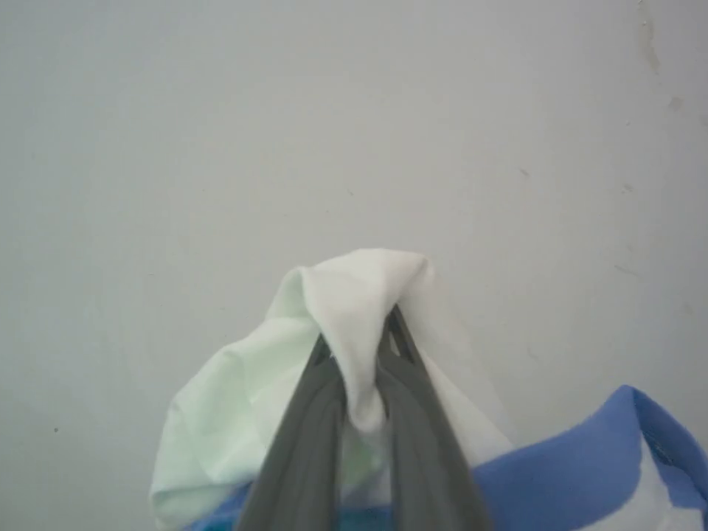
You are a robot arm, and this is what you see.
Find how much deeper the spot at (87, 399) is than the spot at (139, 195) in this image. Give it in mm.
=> 74 millimeters
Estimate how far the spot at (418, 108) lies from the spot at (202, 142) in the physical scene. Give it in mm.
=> 218 millimeters
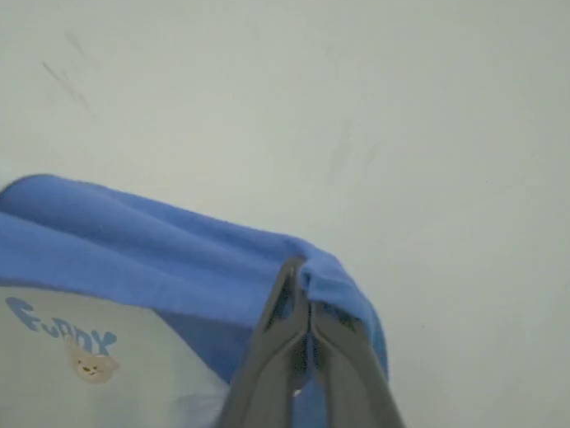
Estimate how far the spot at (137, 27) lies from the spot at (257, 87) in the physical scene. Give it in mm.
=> 65 millimeters
